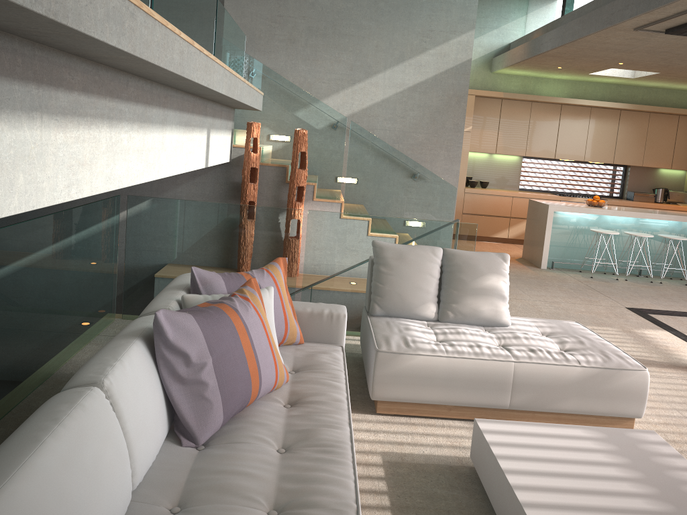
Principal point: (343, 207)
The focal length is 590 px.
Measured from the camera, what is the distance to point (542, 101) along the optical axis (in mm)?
10121

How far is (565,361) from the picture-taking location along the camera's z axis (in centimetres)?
338

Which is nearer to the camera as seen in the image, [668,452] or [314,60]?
[668,452]

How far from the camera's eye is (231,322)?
7.75ft

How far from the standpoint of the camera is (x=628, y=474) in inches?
98.1

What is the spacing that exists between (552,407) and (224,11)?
3836mm

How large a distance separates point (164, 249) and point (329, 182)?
99.1 inches

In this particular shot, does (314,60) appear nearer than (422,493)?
No

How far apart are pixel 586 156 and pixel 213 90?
8372mm

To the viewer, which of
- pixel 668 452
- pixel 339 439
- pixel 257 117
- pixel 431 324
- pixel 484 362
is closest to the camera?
pixel 339 439

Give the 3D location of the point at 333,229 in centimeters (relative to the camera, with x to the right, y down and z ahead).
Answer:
(-8, 17, 461)

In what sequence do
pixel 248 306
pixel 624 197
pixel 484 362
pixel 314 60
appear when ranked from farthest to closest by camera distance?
1. pixel 624 197
2. pixel 314 60
3. pixel 484 362
4. pixel 248 306

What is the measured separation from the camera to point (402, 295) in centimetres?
391

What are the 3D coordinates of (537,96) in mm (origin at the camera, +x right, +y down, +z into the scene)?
(3281, -1874, 10014)

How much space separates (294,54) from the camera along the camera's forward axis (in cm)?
780

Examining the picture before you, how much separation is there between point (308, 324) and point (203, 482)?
4.72ft

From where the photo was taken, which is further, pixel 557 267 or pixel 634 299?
pixel 557 267

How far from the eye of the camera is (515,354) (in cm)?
340

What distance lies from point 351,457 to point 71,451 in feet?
3.38

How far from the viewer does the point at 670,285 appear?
25.7 feet

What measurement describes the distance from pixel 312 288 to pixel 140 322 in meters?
2.37

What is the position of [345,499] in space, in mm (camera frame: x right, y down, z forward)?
(5, 933, 1896)

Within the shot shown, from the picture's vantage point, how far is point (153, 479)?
1.93 meters
